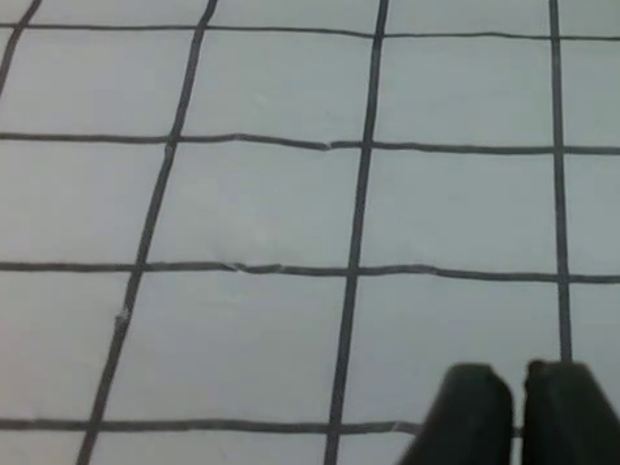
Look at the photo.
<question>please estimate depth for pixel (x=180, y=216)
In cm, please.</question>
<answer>27.9 cm</answer>
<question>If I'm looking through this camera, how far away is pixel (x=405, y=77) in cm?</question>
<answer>30.2 cm</answer>
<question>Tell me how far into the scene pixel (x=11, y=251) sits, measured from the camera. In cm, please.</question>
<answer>27.6 cm</answer>
